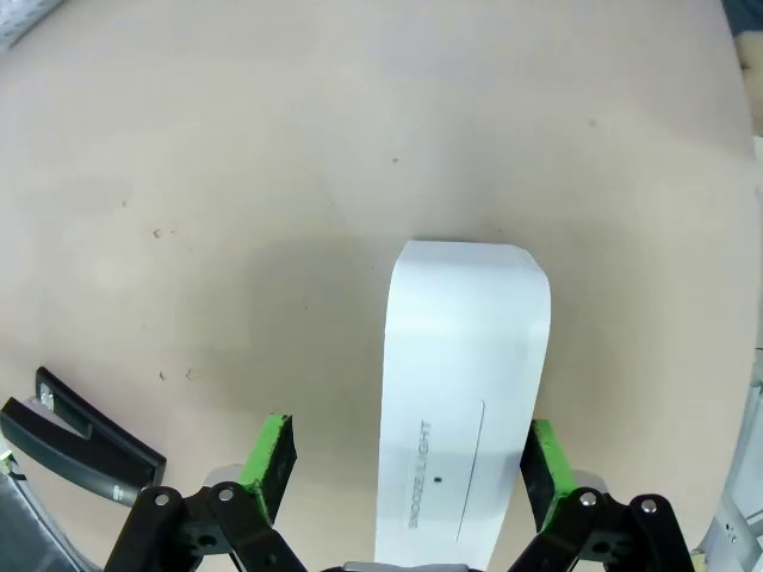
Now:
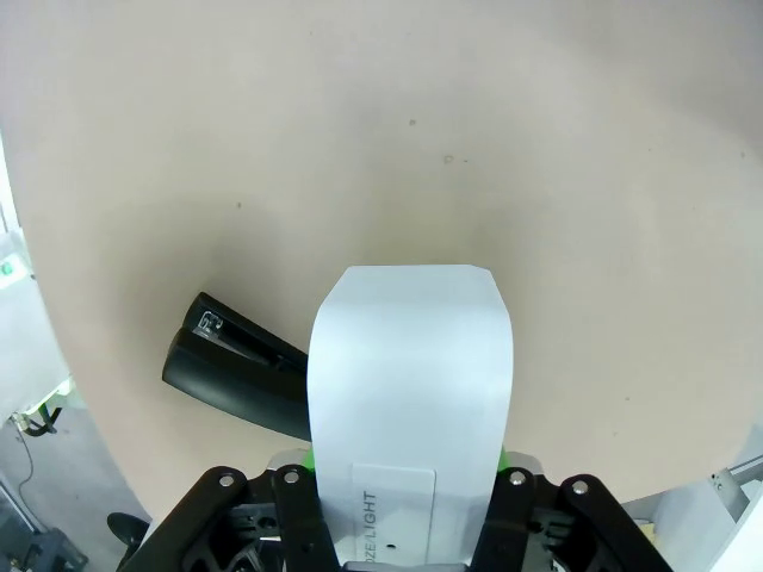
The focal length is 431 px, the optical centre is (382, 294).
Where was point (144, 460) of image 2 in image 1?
[56, 503]
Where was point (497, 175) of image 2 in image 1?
[202, 241]
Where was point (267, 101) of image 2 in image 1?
[38, 206]
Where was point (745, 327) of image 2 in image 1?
[661, 385]
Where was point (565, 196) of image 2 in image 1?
[282, 249]
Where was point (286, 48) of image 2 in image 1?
[41, 157]
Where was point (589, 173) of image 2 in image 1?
[306, 214]
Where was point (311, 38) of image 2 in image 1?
[53, 144]
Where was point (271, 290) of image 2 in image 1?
[75, 365]
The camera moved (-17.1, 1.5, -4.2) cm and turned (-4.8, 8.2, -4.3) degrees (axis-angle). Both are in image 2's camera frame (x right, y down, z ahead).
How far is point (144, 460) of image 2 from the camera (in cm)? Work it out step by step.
Same point in image 1: (56, 503)
Lens distortion: too large to triangulate
Depth by eye ≈ 30.4 cm
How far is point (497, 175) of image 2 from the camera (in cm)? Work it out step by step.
Same point in image 1: (202, 241)
Lens distortion: too large to triangulate
Depth by eye ≈ 21.8 cm
